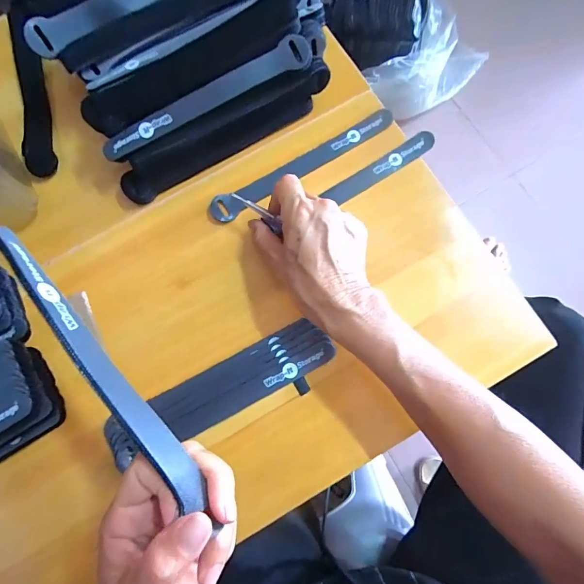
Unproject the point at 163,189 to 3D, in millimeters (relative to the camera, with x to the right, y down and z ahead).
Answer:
(-124, -99, 365)

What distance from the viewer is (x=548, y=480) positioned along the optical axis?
221mm

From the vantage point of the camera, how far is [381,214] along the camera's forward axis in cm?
82.1

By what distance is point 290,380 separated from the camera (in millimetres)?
326

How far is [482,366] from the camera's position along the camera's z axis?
1.066 ft

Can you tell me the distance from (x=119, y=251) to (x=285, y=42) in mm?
243

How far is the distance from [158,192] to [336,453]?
28.9cm

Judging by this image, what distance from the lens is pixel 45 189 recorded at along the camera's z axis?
0.37 m

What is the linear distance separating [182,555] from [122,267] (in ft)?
0.83

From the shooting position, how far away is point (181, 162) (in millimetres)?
361

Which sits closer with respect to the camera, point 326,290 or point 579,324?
point 326,290

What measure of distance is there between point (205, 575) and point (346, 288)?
19.2 cm

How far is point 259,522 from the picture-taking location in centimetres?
30.1

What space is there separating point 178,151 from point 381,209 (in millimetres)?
556

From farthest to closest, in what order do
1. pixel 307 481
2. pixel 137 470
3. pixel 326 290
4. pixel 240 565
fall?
pixel 240 565
pixel 307 481
pixel 326 290
pixel 137 470

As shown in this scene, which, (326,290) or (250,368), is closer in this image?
(326,290)

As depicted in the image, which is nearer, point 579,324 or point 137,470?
point 137,470

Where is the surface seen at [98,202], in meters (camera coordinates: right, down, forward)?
(-0.192, -0.089, 0.375)

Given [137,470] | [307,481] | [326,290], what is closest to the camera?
[137,470]

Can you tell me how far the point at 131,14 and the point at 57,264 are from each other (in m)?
0.23

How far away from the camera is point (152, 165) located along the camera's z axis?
347 millimetres

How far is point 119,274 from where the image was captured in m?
0.35

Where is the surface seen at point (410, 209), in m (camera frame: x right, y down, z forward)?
(0.245, -0.170, 0.782)
